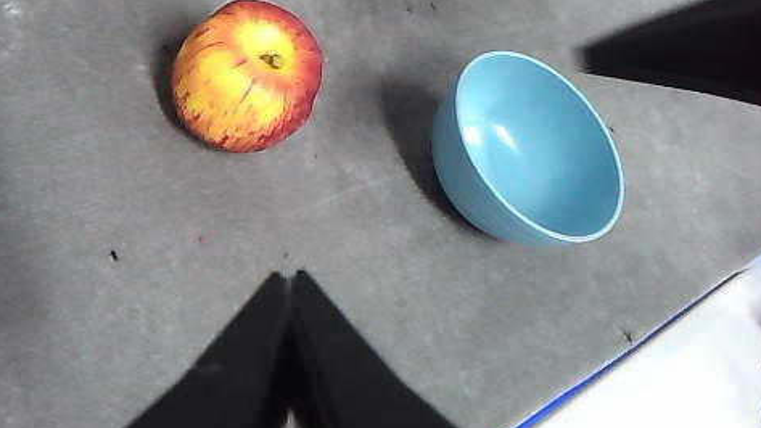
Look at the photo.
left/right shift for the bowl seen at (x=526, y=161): 15 cm right
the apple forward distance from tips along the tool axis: 23 cm
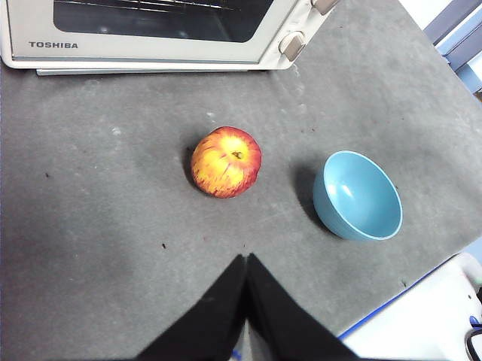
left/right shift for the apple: 2 cm left
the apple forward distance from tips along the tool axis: 23 cm
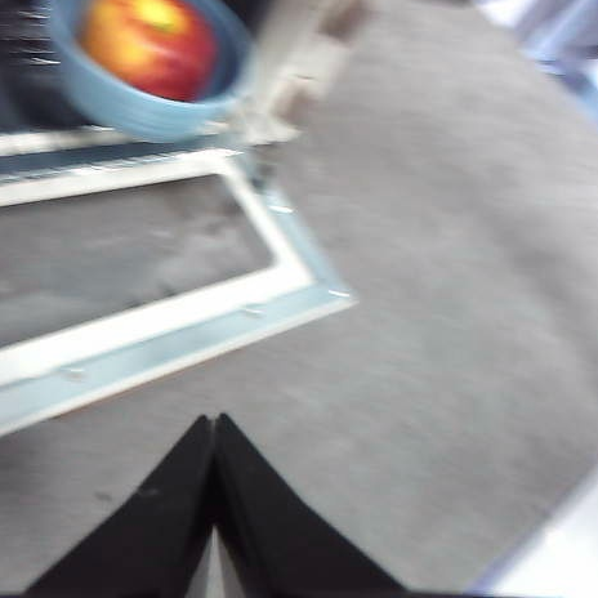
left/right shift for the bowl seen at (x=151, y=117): 4 cm left
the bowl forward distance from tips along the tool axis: 26 cm
